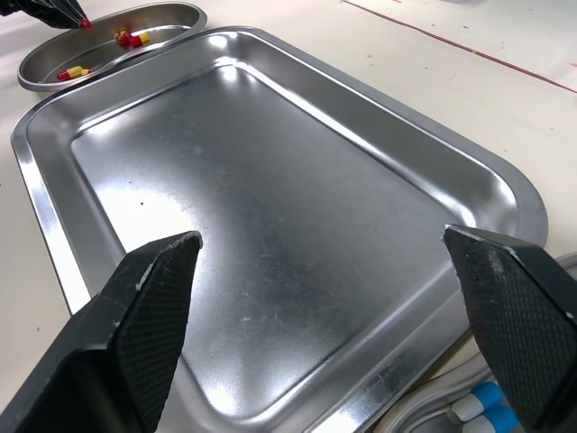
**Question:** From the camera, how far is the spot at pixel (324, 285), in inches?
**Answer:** 6.7 inches

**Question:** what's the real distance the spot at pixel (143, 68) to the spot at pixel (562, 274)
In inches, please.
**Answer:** 12.6 inches

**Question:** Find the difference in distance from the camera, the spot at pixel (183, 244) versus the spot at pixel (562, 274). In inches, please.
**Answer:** 0.9 inches

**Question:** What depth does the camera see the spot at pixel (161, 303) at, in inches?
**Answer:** 2.9 inches

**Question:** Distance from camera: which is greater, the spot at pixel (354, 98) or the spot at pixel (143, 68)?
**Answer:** the spot at pixel (143, 68)

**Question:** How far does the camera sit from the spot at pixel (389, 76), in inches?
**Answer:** 10.8 inches

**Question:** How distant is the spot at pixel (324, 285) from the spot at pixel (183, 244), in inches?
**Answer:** 3.8 inches

